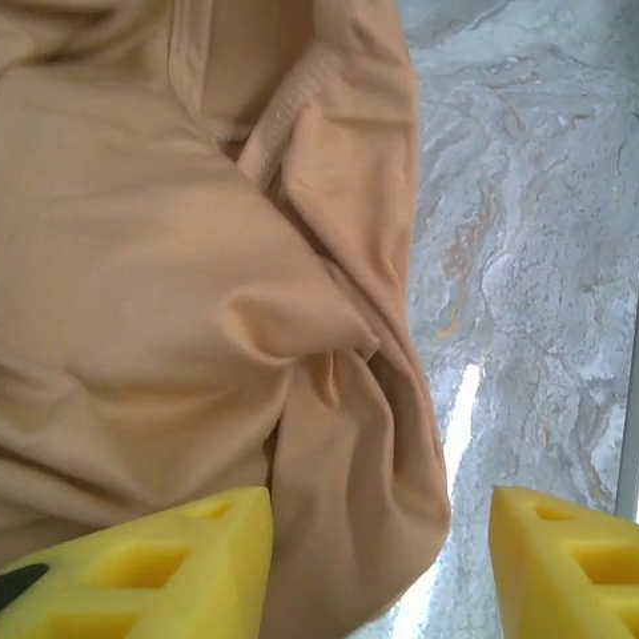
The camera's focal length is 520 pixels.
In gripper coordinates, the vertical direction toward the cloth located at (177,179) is up.
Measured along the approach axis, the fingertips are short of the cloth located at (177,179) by 3.0 in.
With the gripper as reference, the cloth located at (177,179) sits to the left.
